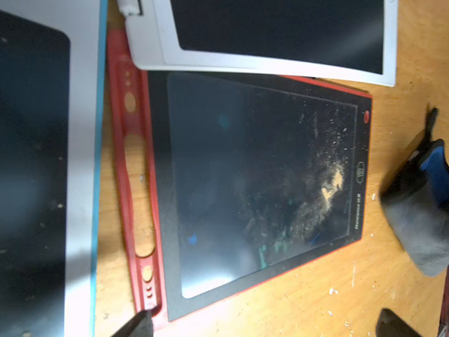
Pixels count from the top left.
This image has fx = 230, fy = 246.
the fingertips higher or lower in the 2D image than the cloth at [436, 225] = lower
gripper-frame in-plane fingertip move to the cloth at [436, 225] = right 20.9 cm and down 6.6 cm
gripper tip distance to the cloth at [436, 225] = 27.1 cm
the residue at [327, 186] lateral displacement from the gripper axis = right 6.4 cm
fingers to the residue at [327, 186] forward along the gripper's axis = 12.6 cm
